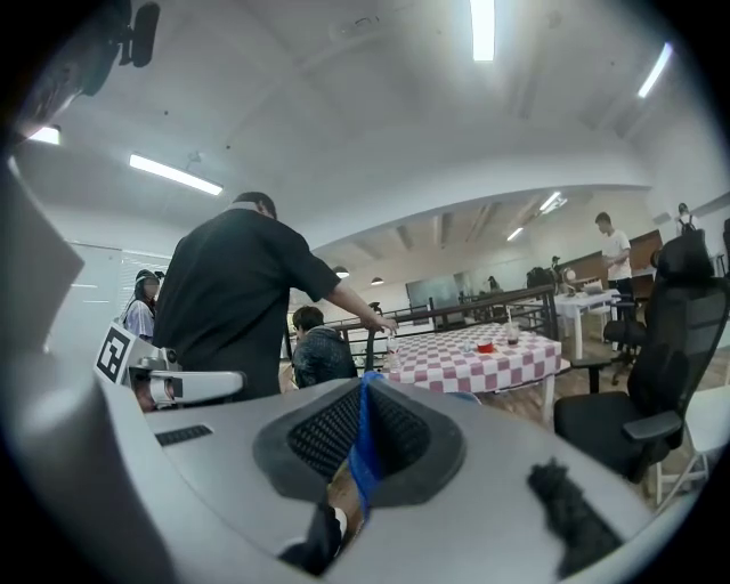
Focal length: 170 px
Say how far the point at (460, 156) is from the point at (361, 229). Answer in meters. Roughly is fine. My estimate is 1.7 m.
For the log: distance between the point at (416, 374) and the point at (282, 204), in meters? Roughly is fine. Best guess: 3.4 m.
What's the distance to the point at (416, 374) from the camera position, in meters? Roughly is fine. It's about 0.8 m away.
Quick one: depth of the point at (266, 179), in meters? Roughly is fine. Estimated at 2.4 m.
